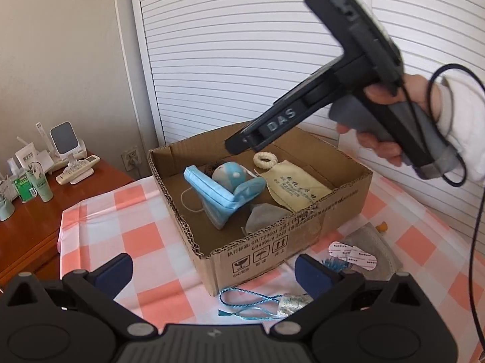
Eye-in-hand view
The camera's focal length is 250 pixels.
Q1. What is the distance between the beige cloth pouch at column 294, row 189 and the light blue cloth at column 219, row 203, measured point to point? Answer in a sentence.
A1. I get 5.2 inches.

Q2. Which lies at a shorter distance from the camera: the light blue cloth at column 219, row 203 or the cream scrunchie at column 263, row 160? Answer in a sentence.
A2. It's the light blue cloth.

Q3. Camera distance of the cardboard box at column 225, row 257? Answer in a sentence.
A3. The camera is 9.0 inches from the cardboard box at column 225, row 257.

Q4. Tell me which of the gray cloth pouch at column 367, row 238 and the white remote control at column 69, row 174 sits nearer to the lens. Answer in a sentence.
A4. That's the gray cloth pouch.

